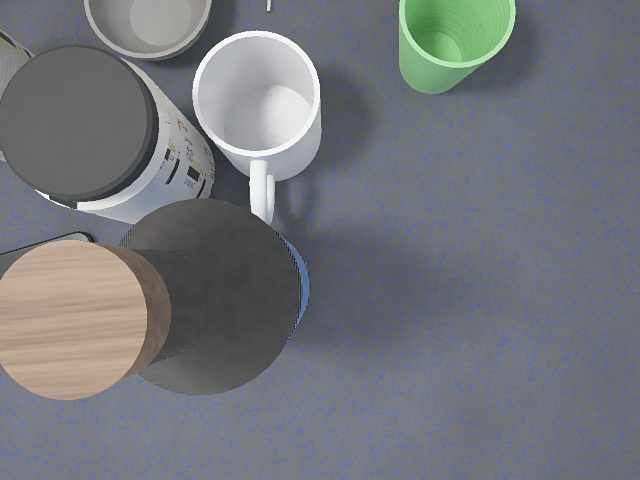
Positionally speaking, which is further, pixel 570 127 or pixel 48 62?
pixel 570 127

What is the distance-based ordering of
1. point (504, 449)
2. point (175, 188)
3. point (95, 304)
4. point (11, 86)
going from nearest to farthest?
point (95, 304) → point (11, 86) → point (175, 188) → point (504, 449)

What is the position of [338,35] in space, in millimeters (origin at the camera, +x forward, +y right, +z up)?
(420, 13, 148)

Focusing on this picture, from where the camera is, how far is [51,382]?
0.357 ft

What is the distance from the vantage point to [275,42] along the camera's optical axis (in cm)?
33.4

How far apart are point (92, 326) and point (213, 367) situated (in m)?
0.088

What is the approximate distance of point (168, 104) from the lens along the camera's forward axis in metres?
0.302

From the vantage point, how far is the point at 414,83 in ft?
1.322

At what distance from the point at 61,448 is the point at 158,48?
289 mm

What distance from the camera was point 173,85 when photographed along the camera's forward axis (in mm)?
419

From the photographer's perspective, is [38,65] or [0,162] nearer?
[38,65]

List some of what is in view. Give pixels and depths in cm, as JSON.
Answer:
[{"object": "bottle", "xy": [136, 305], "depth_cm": 11.0}, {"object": "cup", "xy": [450, 39], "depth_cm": 41.5}]

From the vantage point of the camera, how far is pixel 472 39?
0.392m

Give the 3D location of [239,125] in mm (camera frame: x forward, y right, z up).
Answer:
(413, -57, 81)

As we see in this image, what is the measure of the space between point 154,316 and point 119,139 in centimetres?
17.9

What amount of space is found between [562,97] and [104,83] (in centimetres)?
31.1

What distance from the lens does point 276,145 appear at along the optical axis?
0.412 metres

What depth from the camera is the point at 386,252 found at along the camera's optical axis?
41.0cm
